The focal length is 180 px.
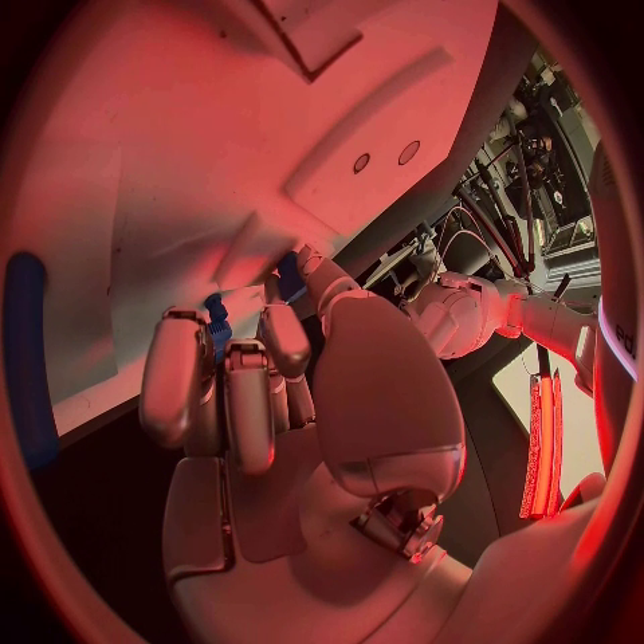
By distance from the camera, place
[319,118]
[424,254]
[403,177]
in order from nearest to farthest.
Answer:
[319,118] → [403,177] → [424,254]

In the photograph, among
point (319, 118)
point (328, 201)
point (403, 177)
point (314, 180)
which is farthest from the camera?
point (403, 177)

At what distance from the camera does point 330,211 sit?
0.12 m

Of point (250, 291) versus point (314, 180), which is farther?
point (250, 291)

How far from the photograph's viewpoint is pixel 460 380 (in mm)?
2095

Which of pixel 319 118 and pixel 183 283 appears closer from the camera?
pixel 319 118

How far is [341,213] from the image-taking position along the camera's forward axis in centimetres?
13.1

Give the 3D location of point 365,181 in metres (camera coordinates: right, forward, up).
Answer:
(0.034, 0.108, 0.078)

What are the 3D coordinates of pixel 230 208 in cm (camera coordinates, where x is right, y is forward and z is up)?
(-4.0, 7.2, 4.2)

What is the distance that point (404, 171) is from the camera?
0.12 meters

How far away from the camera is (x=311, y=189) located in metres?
0.09

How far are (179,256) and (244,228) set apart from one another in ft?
0.12

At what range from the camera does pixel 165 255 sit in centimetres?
6.4

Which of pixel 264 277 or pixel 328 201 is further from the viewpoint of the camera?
pixel 264 277

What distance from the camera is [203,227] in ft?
0.23

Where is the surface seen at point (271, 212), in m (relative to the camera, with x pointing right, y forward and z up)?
(-0.025, 0.091, 0.048)

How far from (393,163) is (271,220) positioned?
94 mm

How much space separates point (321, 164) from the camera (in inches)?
2.94

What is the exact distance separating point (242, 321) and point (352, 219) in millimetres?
157

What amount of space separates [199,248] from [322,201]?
0.07 m

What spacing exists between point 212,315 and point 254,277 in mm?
38

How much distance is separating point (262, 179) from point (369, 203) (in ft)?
0.36

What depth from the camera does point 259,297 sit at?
189 mm
